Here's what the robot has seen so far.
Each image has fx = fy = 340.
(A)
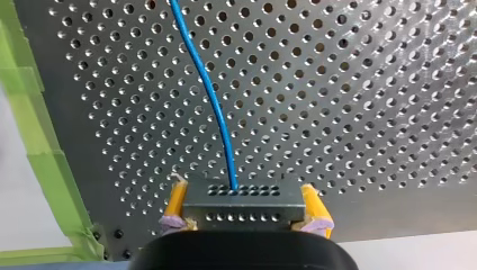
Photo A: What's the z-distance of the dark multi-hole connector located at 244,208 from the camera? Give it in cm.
11.5 cm.
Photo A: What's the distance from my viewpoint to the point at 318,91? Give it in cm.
31.7 cm.
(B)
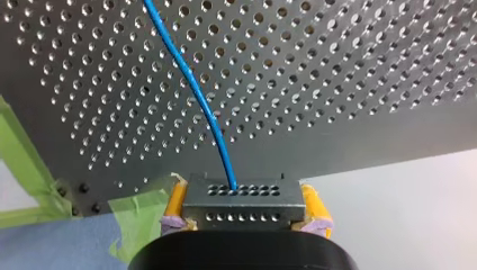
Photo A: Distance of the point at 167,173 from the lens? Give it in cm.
36.7 cm.
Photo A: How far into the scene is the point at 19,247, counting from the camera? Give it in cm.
43.9 cm.
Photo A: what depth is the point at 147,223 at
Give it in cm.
39.7 cm.
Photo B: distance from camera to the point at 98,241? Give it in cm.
44.2 cm.
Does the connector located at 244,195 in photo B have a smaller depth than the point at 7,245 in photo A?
Yes.
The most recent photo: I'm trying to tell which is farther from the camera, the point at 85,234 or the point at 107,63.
The point at 85,234.
